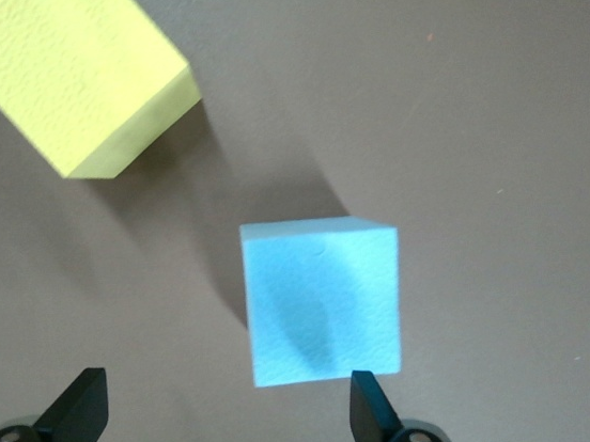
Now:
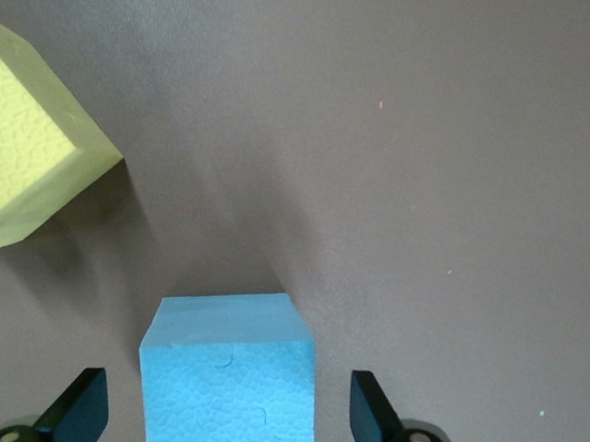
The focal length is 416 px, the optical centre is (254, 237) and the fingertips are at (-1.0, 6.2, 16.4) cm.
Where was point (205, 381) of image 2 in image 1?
[301, 268]
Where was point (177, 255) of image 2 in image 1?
[250, 187]
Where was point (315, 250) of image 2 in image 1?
[374, 176]
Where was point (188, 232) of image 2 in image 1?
[259, 164]
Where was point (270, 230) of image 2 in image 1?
[333, 159]
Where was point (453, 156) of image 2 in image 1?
[497, 82]
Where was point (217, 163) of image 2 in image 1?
[284, 100]
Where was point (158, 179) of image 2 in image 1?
[232, 117]
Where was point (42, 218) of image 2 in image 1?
[136, 152]
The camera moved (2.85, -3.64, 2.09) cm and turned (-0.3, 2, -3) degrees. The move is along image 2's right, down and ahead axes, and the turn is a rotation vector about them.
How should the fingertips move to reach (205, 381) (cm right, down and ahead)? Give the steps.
In image 1: (301, 268)
Lens distortion: small
With the camera's turn undone = (301, 268) rotated by (0.3, -2, 3) degrees = (285, 268)
Parallax in y = 268 − 381 = -113 px
Pixels from centre = 268 − 237 = 31 px
Depth = (focal length × move down − pixels from centre × move ahead) / parallax = (416 × (-3.64) − 31 × 2.09) / (-113) = (-1514.24 − 64.79) / (-113) = -1579.03 / (-113) = 14.0 cm
Right of the camera = (x − centre x) × depth / focal length = (205 − 254) × 14.0 / 416 = -1.6 cm
Down from the camera = (y − centre y) × depth / focal length = (381 − 237) × 14.0 / 416 = 4.8 cm
Offset = (right, down, depth) − fingertips = (-1.6, 4.8, 14.0) − (-1.0, 6.2, 16.4) = (-0.6, -1.4, -2.4) cm
Is that point where the fingertips would close? maybe
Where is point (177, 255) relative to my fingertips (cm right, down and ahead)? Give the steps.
In image 1: (250, 187)
Lens distortion: small
With the camera's turn undone = (250, 187) rotated by (0.3, -2, 3) degrees = (238, 184)
Parallax in y = 184 − 255 = -71 px
Pixels from centre = 184 − 237 = -53 px
Depth = (focal length × move down − pixels from centre × move ahead) / parallax = (416 × (-3.64) − (-53) × 2.09) / (-71) = (-1514.24 − (-110.77)) / (-71) = -1403.47 / (-71) = 19.8 cm
Right of the camera = (x − centre x) × depth / focal length = (177 − 254) × 19.8 / 416 = -3.7 cm
Down from the camera = (y − centre y) × depth / focal length = (255 − 237) × 19.8 / 416 = 0.9 cm
Offset = (right, down, depth) − fingertips = (-3.7, 0.9, 19.8) − (-1.0, 6.2, 16.4) = (-2.7, -5.3, 3.4) cm
Is that point where the fingertips would close? no
